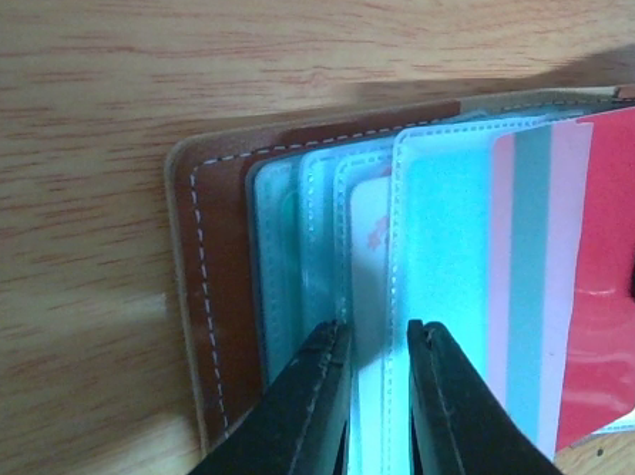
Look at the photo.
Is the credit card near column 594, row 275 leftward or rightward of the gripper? Right.
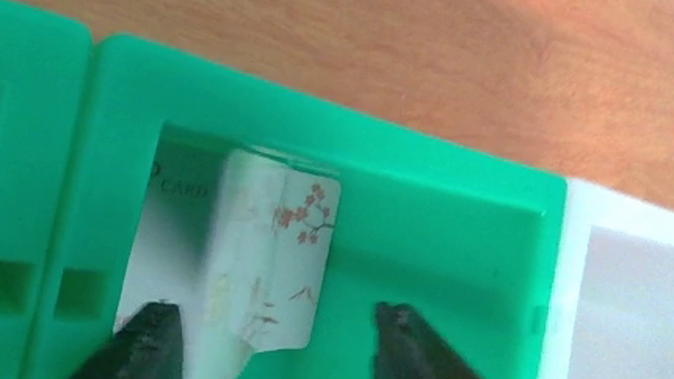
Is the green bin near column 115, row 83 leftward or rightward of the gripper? Left.
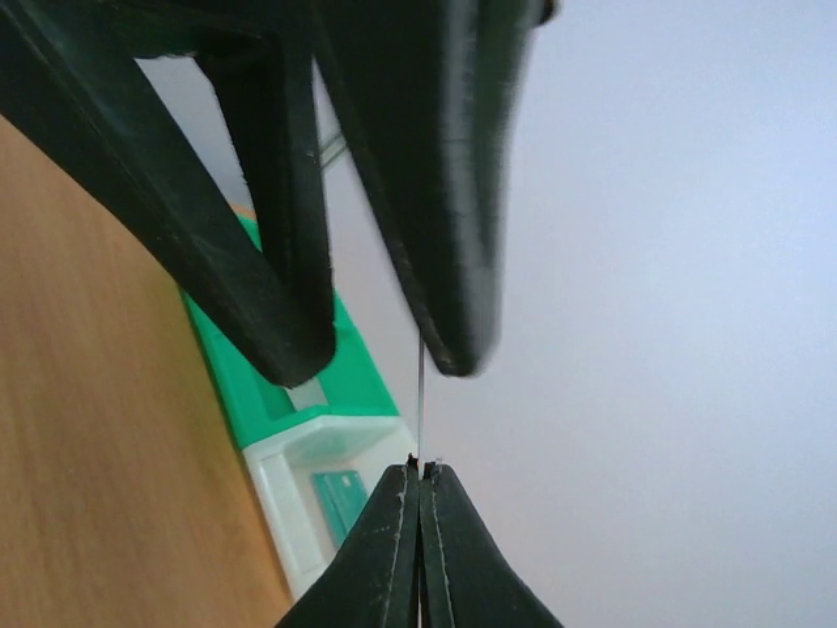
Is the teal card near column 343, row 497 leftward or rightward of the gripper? Left.
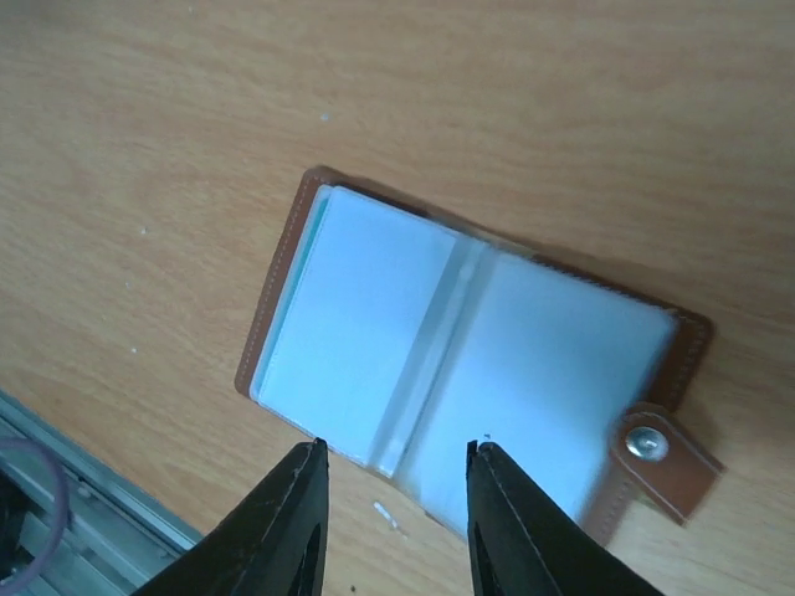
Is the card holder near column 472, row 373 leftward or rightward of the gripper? Right.
